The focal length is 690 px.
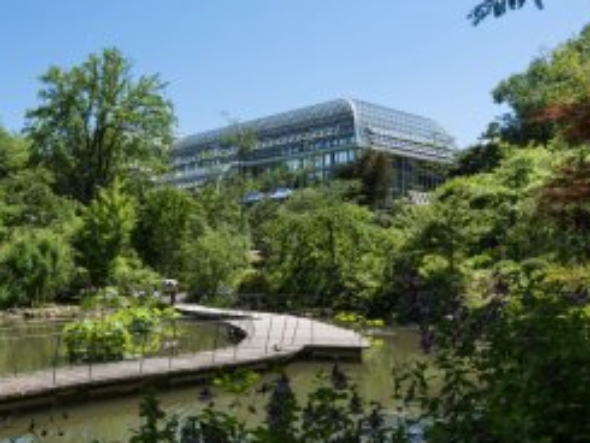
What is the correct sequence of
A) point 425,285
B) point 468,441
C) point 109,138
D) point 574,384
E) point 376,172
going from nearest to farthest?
point 468,441
point 574,384
point 425,285
point 109,138
point 376,172

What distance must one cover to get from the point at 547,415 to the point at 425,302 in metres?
1.02

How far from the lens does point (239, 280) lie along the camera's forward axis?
1059 inches

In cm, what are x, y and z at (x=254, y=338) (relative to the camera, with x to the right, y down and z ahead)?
(-97, 255, 1493)

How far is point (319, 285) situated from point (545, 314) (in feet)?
60.8

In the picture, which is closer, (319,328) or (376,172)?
(319,328)

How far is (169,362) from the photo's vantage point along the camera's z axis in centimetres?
1119

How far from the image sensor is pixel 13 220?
24.2 metres

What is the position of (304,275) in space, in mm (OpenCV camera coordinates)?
(152, 1827, 23106)

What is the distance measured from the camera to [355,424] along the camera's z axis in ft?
8.91

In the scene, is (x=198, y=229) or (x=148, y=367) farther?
(x=198, y=229)

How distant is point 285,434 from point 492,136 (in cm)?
4135

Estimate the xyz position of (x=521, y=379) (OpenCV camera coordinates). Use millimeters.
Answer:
(848, 624, 2886)

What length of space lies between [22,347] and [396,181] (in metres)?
43.8

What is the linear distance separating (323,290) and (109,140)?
16582mm

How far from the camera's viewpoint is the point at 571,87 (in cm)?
2304

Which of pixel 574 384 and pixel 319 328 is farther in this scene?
pixel 319 328

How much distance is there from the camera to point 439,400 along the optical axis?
3.04 metres

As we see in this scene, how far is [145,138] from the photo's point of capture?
3396 centimetres

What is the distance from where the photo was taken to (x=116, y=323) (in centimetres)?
1274

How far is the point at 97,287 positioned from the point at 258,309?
216 inches

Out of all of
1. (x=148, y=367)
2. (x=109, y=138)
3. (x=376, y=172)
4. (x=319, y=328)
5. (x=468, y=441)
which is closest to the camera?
(x=468, y=441)

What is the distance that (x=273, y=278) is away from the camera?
25061 mm
